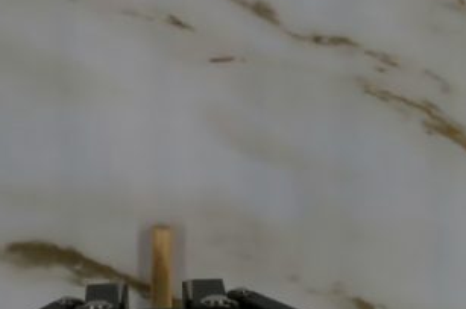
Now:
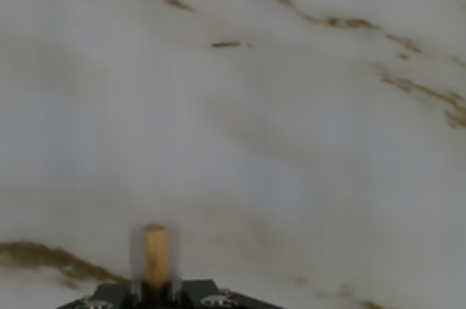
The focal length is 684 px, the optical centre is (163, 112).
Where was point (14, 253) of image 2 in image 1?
[27, 252]
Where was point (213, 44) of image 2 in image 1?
[210, 59]
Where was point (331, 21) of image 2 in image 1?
[316, 39]
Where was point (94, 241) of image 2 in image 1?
[103, 242]
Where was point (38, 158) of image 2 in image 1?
[52, 163]
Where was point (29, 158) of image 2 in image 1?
[44, 163]
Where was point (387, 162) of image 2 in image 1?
[371, 167]
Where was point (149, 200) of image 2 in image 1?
[153, 203]
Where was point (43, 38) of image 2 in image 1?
[59, 54]
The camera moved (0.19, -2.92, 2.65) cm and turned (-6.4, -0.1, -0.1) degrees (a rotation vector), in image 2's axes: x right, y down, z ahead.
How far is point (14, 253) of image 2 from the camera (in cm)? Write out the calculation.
In image 1: (27, 252)
Lens distortion: small
Without the rotation = (27, 252) rotated by (6.4, 0.1, 0.1) degrees = (30, 174)
Disparity in y = 174 - 253 = -79 px
Pixels from centre = 174 - 112 = 62 px
Depth = (focal length · move down - pixels from centre · move ahead) / disparity = (684 · (-2.92) - 62 · 2.65) / (-79) = (-1997.28 - 164.3) / (-79) = -2161.58 / (-79) = 27.4 cm
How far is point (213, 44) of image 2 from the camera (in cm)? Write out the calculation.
In image 1: (210, 59)
Lens distortion: small
Without the rotation = (210, 59) rotated by (6.4, 0.1, 0.1) degrees = (212, -19)
Disparity in y = -19 - 44 = -63 px
Pixels from centre = -19 - 112 = -131 px
Depth = (focal length · move down - pixels from centre · move ahead) / disparity = (684 · (-2.92) - (-131) · 2.65) / (-63) = (-1997.28 - (-347.15)) / (-63) = -1650.13 / (-63) = 26.2 cm
